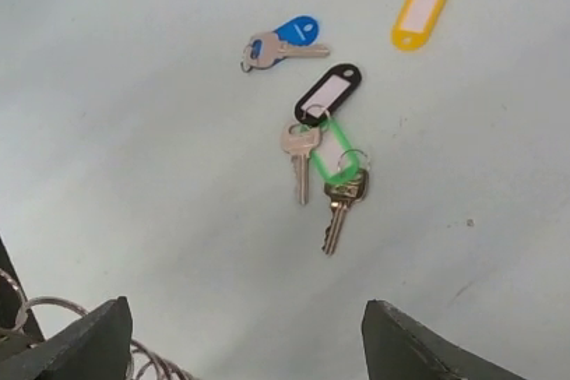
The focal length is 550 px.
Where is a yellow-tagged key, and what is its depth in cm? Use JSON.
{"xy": [422, 7], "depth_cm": 32.0}
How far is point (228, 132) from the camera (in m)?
0.343
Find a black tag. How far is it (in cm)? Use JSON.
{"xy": [342, 78], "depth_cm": 32.3}
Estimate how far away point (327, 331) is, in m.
0.292
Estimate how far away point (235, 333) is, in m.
0.309
